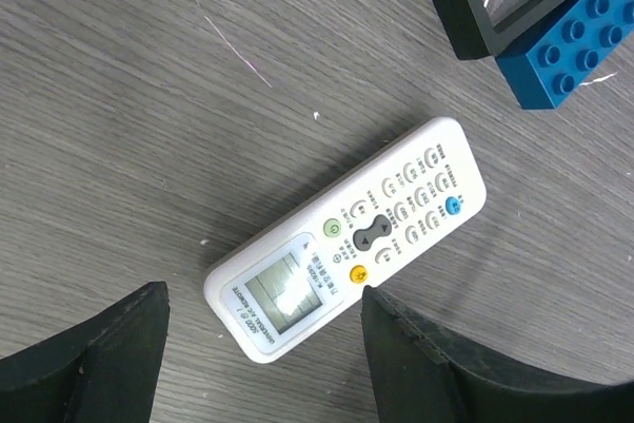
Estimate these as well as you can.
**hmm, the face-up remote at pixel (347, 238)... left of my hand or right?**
right

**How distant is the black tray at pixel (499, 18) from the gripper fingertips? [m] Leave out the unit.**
0.165

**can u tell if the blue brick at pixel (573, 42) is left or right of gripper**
right

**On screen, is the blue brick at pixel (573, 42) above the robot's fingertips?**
yes

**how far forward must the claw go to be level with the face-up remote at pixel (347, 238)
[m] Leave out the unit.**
0.041

